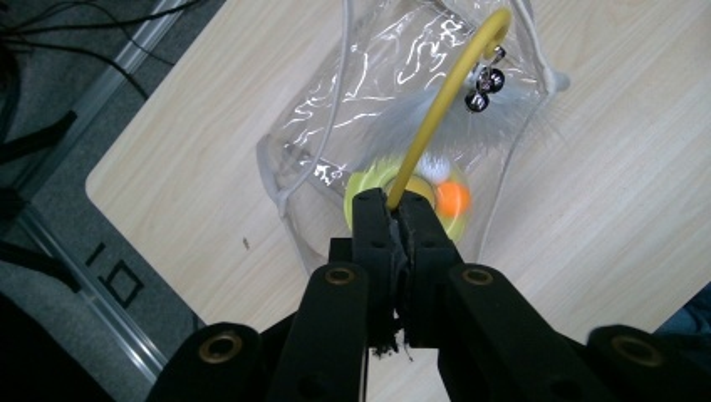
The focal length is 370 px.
Which is closer to the camera if you compare the surface at x=602, y=128 and the surface at x=34, y=223? Answer in a sentence. It looks like the surface at x=602, y=128 is nearer.
Which is closer to the camera if you compare the surface at x=232, y=124 and the surface at x=587, y=91? Answer in a sentence. It looks like the surface at x=587, y=91 is nearer.
Which is closer to the camera if you compare the surface at x=185, y=59 and the surface at x=581, y=163? Answer in a sentence. It looks like the surface at x=581, y=163 is nearer.
